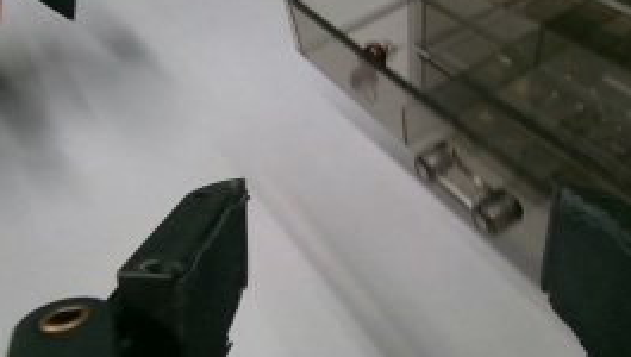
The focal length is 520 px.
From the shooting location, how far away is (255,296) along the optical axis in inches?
9.10

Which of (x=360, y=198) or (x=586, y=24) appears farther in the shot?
(x=360, y=198)

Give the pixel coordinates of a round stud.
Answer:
(375, 53)

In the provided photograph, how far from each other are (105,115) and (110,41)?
89 mm

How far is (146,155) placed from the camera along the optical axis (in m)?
0.305

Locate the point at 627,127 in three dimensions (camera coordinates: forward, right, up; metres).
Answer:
(0.174, 0.109, 0.018)

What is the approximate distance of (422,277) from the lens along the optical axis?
8.76 inches

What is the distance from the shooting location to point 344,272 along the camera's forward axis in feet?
0.757

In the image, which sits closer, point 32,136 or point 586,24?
point 586,24

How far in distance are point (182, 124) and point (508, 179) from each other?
0.746ft

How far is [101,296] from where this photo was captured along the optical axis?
246mm

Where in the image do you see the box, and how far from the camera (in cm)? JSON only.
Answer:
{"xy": [603, 79], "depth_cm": 17.4}

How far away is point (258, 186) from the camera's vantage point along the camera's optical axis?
0.897 feet

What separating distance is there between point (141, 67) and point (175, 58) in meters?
0.024

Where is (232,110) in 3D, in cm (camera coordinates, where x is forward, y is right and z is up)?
(31.8, -5.0, 4.1)

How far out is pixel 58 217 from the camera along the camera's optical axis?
284 mm

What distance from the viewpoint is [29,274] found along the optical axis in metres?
0.262

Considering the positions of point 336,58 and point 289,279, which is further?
point 289,279

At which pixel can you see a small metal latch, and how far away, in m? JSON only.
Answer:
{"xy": [467, 196], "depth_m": 0.146}

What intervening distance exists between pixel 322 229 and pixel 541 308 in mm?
102
